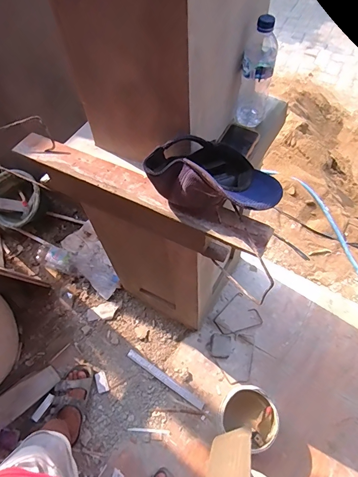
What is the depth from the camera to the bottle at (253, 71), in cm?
71.1
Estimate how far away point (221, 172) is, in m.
0.551
